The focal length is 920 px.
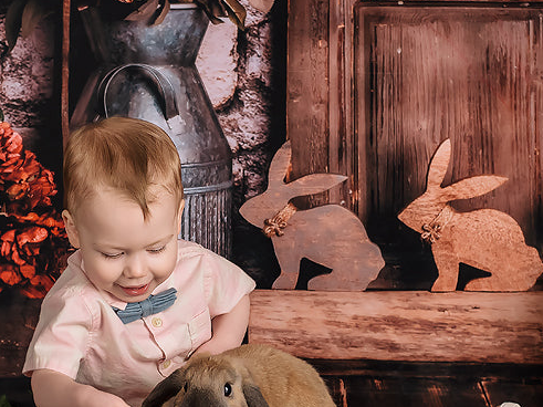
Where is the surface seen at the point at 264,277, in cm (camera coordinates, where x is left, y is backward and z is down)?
(2, -252, 20)

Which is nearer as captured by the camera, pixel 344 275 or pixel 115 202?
pixel 115 202

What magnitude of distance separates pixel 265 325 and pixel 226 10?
2.86 ft

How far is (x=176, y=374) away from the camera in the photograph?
1.69 meters

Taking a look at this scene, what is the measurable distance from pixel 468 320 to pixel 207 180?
2.64ft

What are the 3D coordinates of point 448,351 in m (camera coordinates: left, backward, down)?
(-0.48, -2.49, 0.40)

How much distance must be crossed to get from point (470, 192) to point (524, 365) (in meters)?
0.49

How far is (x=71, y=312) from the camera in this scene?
1.86 meters

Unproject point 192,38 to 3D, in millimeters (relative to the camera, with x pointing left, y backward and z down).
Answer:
(217, -2541, -454)

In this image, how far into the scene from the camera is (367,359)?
249 centimetres

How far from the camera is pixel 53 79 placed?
2.56 metres

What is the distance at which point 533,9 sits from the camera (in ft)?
8.31

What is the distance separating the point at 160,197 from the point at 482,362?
3.74 feet

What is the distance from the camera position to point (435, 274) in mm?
2511

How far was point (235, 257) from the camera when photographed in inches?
99.1

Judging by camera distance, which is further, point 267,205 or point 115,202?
point 267,205

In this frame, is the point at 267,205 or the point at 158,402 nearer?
the point at 158,402

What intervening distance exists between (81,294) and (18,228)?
0.73m

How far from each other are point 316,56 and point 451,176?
49 cm

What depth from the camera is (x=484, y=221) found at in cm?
251

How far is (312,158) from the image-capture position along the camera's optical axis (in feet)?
8.27
